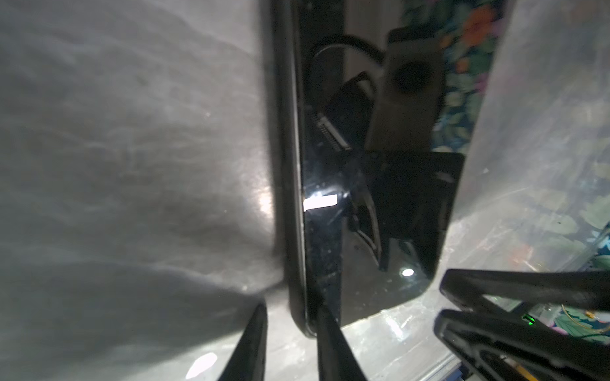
the point at column 200, row 217 z-depth: 6.4 cm
true distance the point at column 265, row 124 to the point at column 82, row 131: 4.1 cm
depth at the point at column 261, row 136: 6.4 cm
